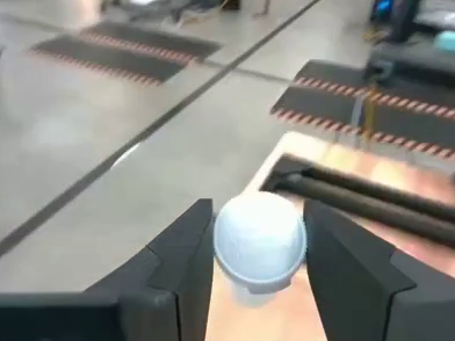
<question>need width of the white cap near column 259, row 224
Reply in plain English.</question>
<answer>From the image, the width of the white cap near column 259, row 224 is estimated at 0.025 metres.</answer>
